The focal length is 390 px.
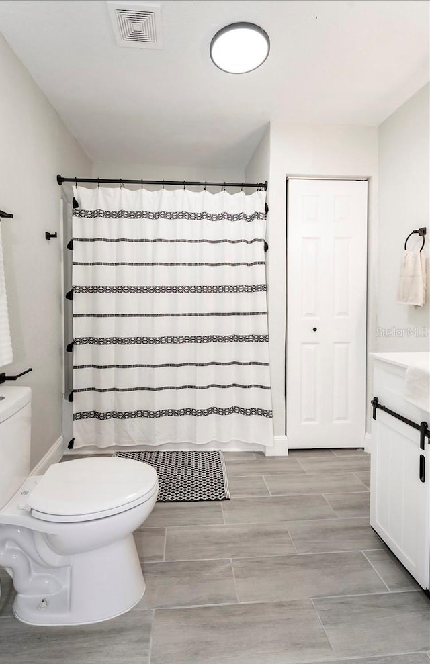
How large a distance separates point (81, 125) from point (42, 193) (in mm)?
793

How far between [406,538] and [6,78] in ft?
9.05

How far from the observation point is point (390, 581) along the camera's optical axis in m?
1.59

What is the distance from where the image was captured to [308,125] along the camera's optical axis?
279 cm

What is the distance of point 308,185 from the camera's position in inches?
112

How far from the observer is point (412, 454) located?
1524 millimetres

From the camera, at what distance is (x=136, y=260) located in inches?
109

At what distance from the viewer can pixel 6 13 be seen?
172 centimetres

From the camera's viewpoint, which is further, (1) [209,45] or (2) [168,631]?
(1) [209,45]

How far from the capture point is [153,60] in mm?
2061

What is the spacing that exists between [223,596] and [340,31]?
2.49 metres

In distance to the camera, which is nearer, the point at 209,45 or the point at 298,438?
the point at 209,45

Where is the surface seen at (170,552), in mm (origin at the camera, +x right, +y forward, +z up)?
(-204, 1790, -1004)

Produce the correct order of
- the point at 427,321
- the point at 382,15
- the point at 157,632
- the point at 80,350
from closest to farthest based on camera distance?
the point at 157,632 → the point at 382,15 → the point at 427,321 → the point at 80,350

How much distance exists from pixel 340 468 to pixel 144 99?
273cm

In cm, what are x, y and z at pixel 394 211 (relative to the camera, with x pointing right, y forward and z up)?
(121, 265, 81)

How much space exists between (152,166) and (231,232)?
144 centimetres

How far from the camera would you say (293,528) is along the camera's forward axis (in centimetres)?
197

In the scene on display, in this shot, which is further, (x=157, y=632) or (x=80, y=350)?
(x=80, y=350)

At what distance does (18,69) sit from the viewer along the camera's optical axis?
2.06 m

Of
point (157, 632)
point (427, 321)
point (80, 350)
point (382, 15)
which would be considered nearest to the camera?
point (157, 632)

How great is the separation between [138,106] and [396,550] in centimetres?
284

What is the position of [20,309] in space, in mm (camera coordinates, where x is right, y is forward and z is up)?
(-1057, 2135, 120)
